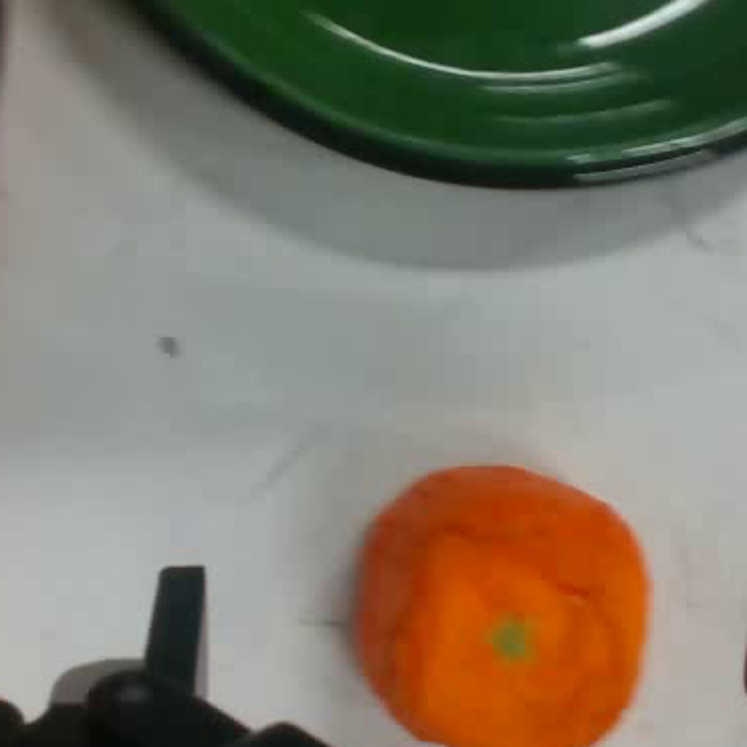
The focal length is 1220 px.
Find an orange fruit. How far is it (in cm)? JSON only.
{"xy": [503, 610], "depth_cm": 23.7}
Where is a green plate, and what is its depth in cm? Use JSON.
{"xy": [509, 41], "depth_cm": 28.4}
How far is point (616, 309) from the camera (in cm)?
28.5
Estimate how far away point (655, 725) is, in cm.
28.1
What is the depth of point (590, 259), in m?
0.285
